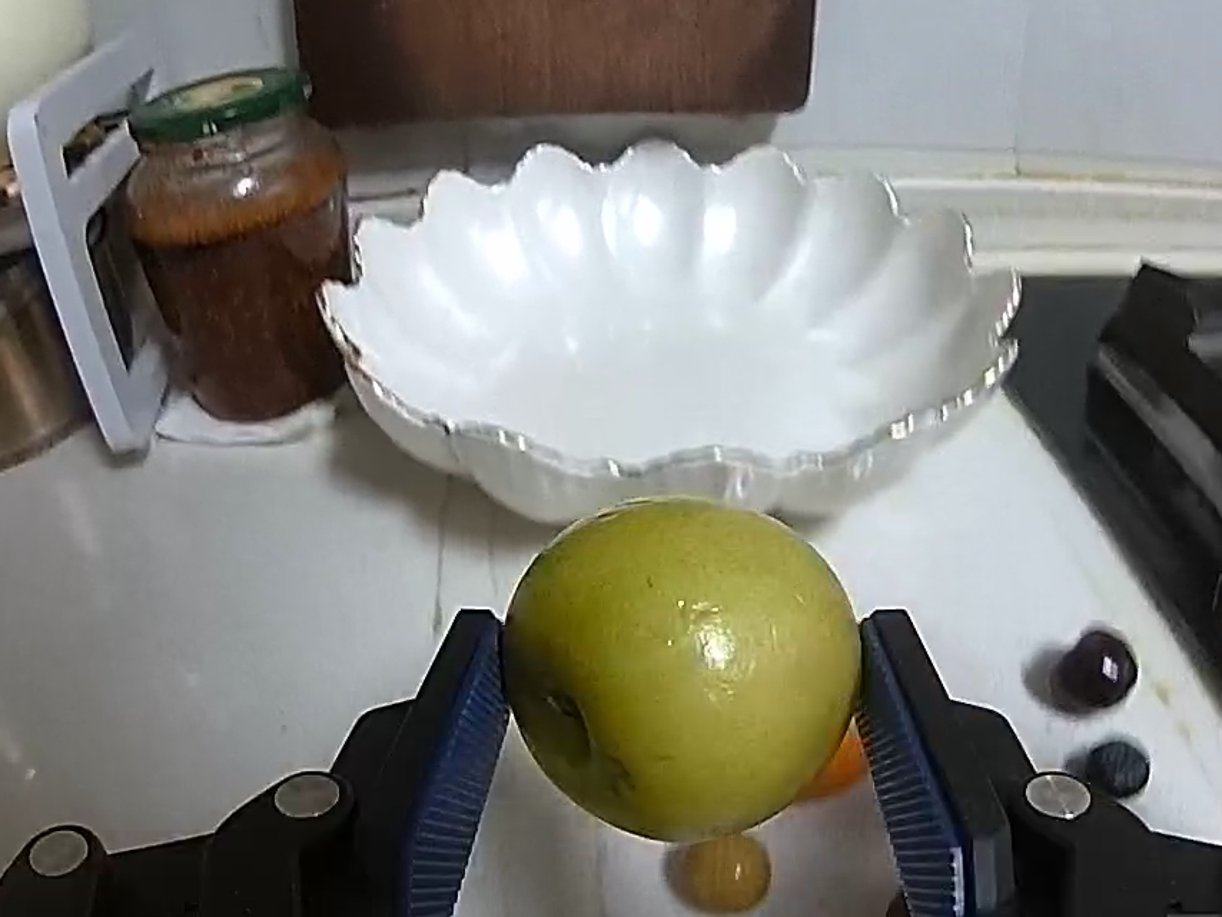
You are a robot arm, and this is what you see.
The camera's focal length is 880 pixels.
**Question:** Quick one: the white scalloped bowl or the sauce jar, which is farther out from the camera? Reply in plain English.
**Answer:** The white scalloped bowl is more distant.

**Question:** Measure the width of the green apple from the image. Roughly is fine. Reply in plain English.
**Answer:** roughly 45 mm

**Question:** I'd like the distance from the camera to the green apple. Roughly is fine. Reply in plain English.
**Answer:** 97 mm or so.

